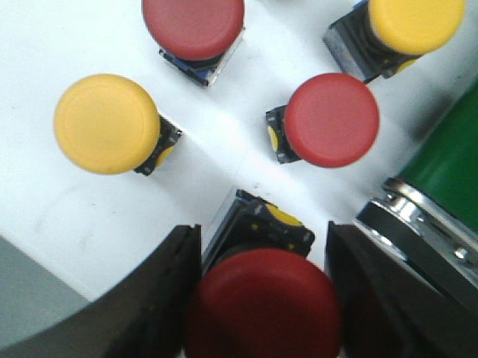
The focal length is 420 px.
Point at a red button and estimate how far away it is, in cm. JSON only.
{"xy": [333, 112], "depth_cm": 16.5}
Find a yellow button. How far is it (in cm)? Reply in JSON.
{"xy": [106, 116], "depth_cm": 15.7}
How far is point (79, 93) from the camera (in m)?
0.156
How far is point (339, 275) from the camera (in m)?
0.114
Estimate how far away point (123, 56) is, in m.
0.230
